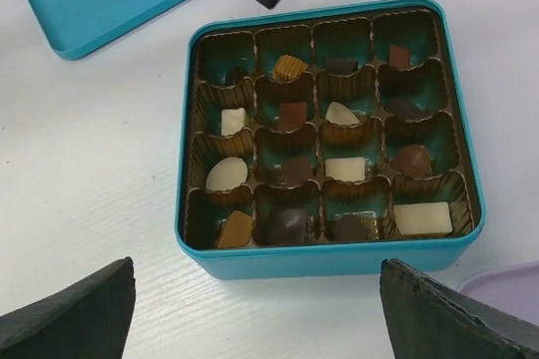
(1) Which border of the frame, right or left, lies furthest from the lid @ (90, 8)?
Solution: right
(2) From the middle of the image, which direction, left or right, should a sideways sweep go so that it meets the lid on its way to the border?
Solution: left
